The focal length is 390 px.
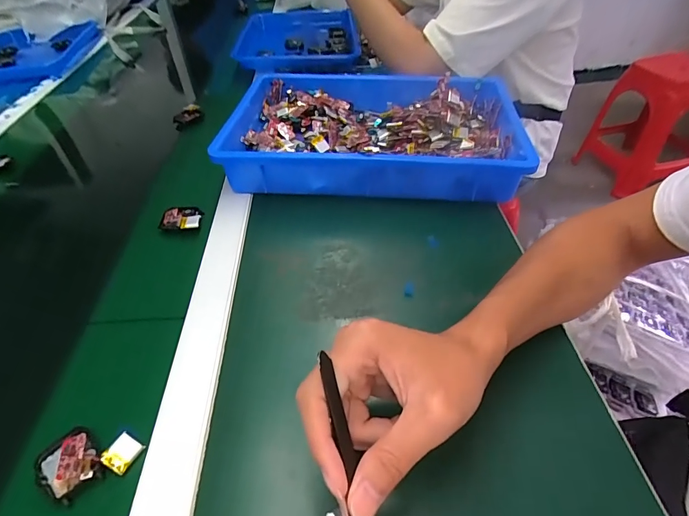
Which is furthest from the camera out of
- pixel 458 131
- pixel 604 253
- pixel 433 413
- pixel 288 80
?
pixel 288 80

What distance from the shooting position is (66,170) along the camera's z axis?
208.7cm

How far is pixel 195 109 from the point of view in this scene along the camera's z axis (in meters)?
0.660

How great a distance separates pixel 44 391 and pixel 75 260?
412mm

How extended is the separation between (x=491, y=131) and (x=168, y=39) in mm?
1311

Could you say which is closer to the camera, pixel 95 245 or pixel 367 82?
pixel 367 82

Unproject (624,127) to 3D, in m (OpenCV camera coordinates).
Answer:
(1.221, -0.570, 1.715)

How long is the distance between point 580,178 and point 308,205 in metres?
1.759

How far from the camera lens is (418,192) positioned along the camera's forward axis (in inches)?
18.33

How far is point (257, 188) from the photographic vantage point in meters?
0.486

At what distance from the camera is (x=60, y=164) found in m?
2.045

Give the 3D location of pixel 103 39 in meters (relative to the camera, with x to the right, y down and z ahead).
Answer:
(-0.605, -0.549, 0.990)

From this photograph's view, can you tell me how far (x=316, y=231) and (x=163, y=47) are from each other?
1.342 metres

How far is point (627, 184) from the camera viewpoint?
4.987ft

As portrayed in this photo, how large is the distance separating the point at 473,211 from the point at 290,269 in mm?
226

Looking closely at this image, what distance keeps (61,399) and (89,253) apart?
470 mm

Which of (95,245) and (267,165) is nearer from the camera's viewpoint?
(267,165)

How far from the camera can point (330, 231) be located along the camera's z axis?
453 mm

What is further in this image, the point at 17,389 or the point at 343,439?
the point at 17,389

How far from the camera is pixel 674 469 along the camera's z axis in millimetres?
355

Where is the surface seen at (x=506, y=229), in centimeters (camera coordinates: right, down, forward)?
(17.7, -3.1, 43.0)

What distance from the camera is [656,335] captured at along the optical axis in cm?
66.1

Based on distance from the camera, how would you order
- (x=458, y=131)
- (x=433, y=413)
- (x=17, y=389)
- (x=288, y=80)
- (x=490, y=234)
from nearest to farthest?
(x=433, y=413)
(x=490, y=234)
(x=458, y=131)
(x=288, y=80)
(x=17, y=389)
